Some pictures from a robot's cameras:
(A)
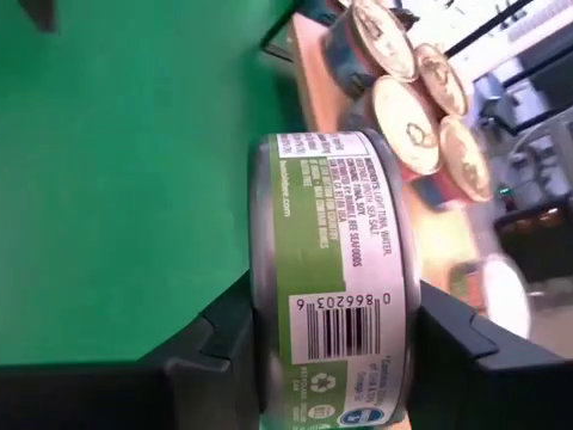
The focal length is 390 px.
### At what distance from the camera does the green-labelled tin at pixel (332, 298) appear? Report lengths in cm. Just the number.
7.5

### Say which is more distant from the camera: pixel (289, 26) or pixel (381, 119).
pixel (289, 26)

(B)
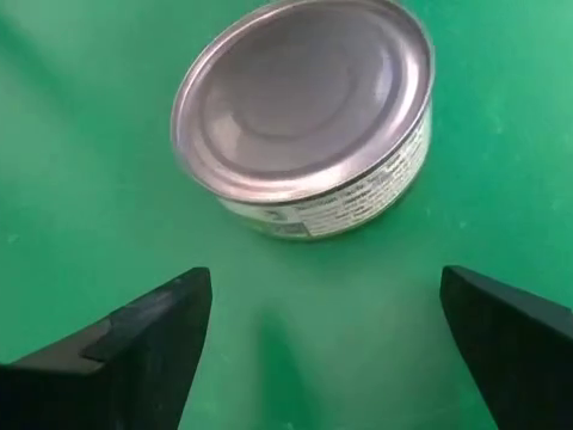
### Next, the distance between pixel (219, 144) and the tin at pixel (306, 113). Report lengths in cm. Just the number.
2.7

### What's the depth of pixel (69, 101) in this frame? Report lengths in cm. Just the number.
21.6

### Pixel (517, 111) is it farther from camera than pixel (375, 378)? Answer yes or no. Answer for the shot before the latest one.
Yes

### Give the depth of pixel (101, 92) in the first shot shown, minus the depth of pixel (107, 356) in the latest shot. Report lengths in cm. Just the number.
18.6

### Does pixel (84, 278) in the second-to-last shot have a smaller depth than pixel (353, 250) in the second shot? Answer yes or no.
No

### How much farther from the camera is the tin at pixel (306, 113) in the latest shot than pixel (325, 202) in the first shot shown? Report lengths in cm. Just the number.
2.8

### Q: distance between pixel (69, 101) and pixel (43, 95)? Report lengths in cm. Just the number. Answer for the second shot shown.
2.8

